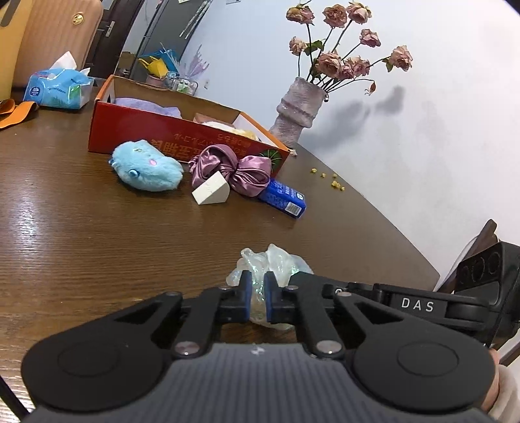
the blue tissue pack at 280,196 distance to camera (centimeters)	36.9
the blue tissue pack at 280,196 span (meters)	0.069
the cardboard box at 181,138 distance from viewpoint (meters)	0.314
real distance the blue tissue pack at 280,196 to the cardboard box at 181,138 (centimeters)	16.9
